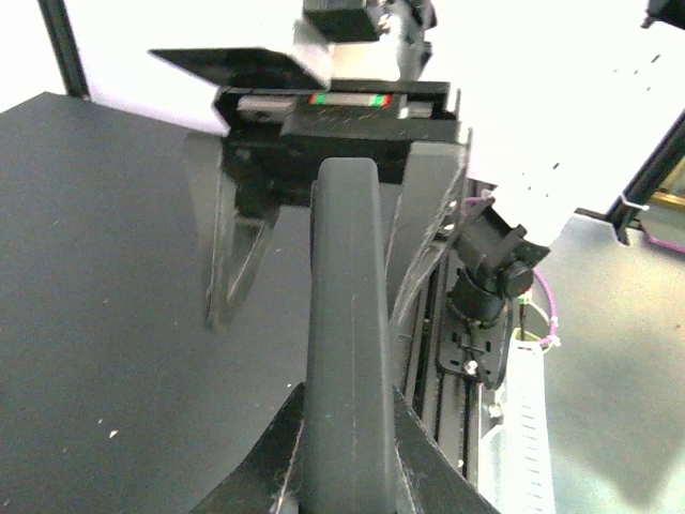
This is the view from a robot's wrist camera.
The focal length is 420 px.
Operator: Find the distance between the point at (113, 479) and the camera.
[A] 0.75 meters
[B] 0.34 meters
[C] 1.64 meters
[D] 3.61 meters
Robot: [B]
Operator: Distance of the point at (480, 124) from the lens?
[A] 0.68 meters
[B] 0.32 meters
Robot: [A]
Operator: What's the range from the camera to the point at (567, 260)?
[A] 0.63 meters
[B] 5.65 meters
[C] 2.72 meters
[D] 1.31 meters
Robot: [A]
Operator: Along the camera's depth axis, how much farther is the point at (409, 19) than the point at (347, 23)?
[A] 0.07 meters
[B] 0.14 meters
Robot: [A]
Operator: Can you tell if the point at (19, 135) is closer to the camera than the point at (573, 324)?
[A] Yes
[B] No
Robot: [B]
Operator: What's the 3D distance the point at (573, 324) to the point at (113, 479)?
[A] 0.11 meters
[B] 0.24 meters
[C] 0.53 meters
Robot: [C]
